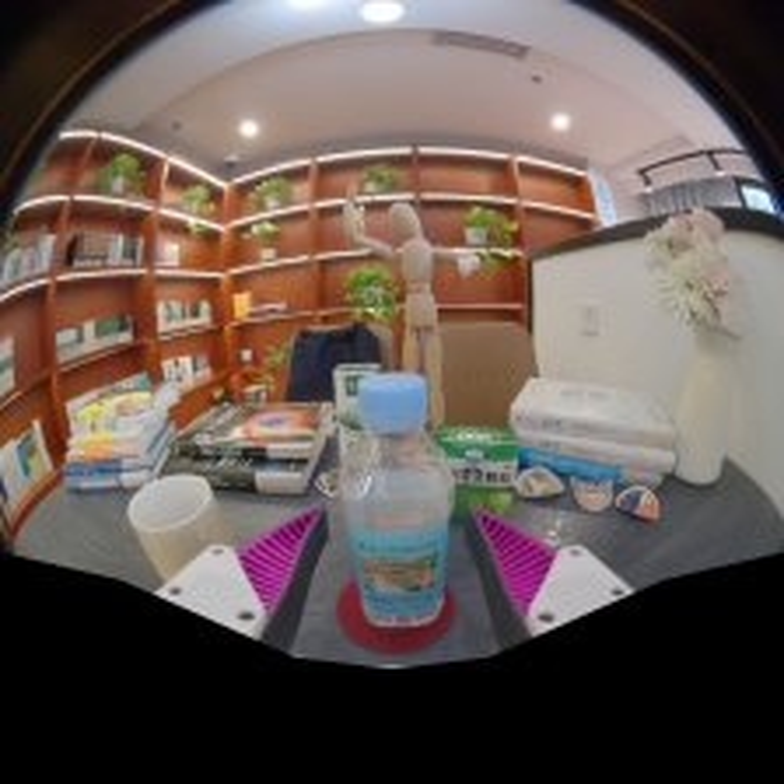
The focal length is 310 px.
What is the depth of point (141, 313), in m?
1.294
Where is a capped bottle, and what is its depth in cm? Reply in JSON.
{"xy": [397, 512], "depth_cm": 12.8}
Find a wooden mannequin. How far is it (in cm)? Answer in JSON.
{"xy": [414, 274], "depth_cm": 31.7}
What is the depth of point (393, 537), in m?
0.131
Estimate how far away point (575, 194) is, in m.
1.895
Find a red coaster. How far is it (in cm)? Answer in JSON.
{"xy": [393, 642], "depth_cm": 15.0}
